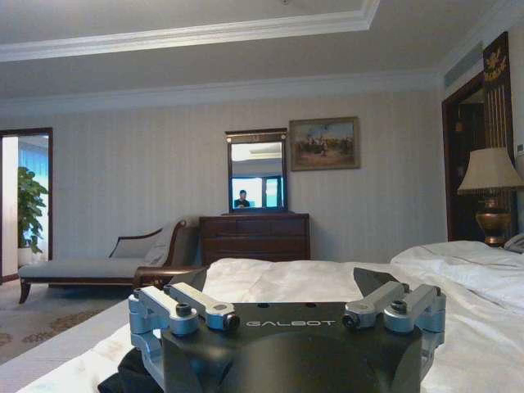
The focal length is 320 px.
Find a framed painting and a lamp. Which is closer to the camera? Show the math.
Framed painting: pixel (324, 143), depth ≈ 374.5 cm
Lamp: pixel (492, 173), depth ≈ 222.6 cm
Depths: 222.6 < 374.5
Answer: lamp
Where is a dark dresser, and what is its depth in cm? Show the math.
Pixel: (270, 237)
Edge pixels: (201, 239), (308, 235)
Apparent size = √((308 − 201)² + (239 − 235)²) = 107 px
Actual size ≈ 111.3 cm
Distance from the camera = focal length × actual size / apparent size = 320 × 111.3 / 107 = 332.9 cm
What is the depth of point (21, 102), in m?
4.166
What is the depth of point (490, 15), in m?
2.613
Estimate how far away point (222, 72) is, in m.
3.557
